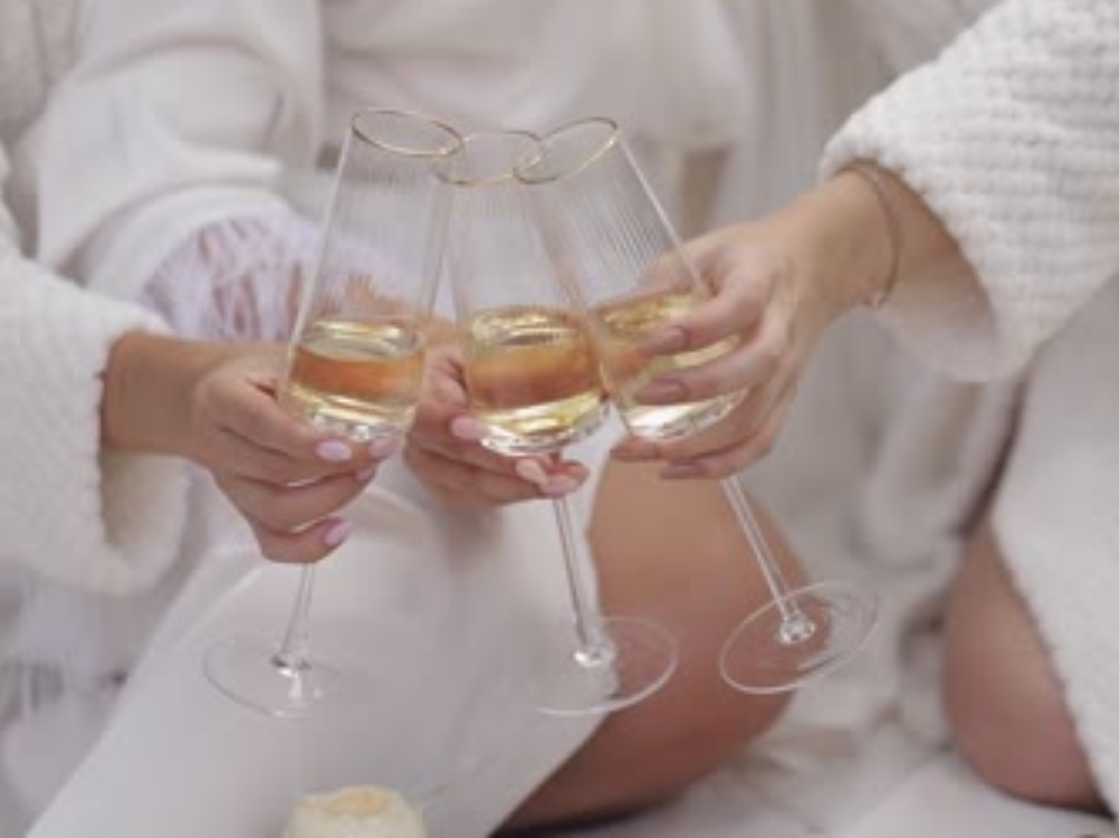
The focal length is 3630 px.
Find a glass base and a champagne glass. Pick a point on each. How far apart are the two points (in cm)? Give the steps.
Glass base: pixel (279, 678), depth ≈ 147.7 cm
Champagne glass: pixel (353, 367), depth ≈ 135.4 cm
Gap across the image ≈ 13.2 cm
Depth gap = 147.7 - 135.4 = 12.3 cm
Straight-line distance = √(gap across the image² + depth gap²) = √(13.2² + 12.3²) = 18.0 cm
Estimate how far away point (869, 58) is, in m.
1.815
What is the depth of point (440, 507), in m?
1.558
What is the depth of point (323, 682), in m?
1.496
